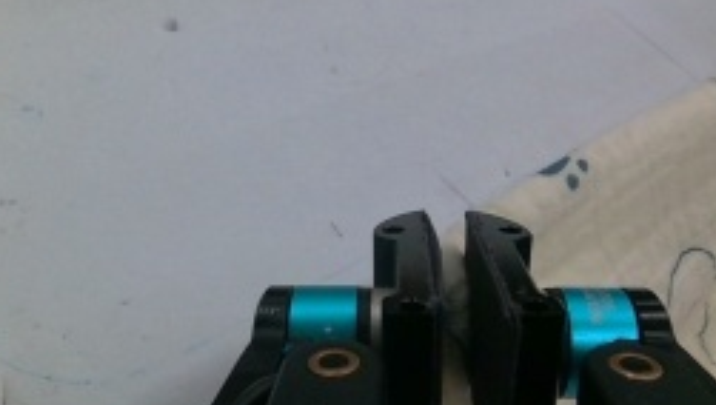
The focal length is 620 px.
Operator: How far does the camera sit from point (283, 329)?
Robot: 7.9 cm
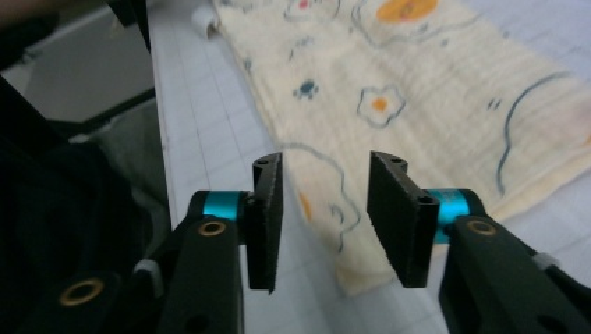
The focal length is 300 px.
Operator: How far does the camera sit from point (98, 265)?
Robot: 23.9 cm
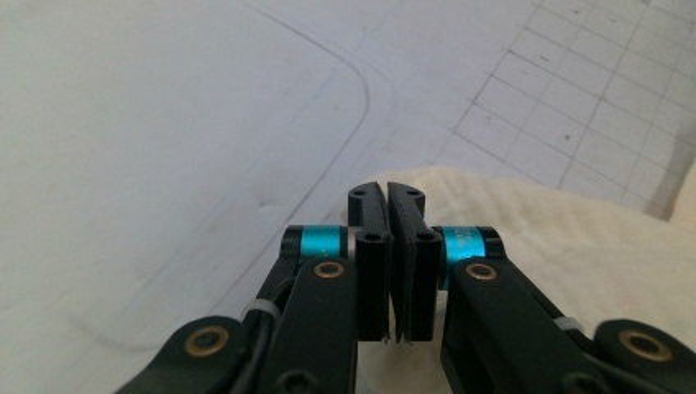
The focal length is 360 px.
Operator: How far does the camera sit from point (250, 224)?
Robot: 13.4 cm
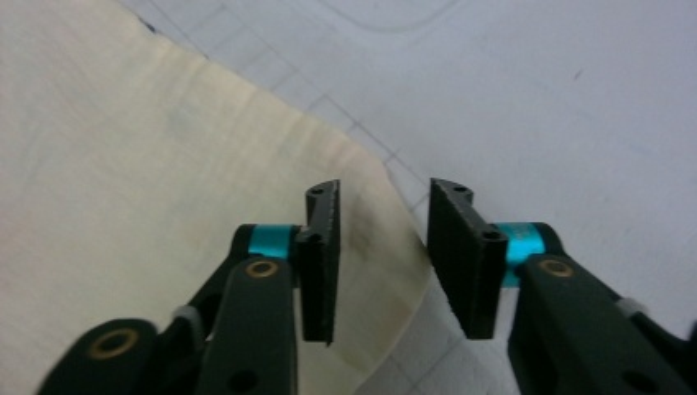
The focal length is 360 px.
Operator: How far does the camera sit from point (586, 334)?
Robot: 5.1 cm
